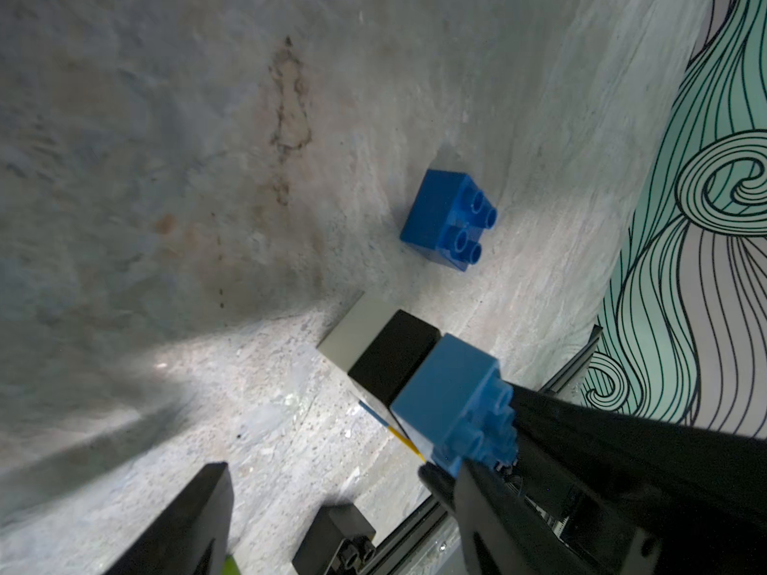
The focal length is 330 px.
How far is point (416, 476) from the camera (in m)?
0.24
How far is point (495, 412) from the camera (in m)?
0.11
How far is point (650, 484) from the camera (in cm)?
10.5
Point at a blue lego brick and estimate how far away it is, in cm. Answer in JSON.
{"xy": [450, 215], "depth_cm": 13.3}
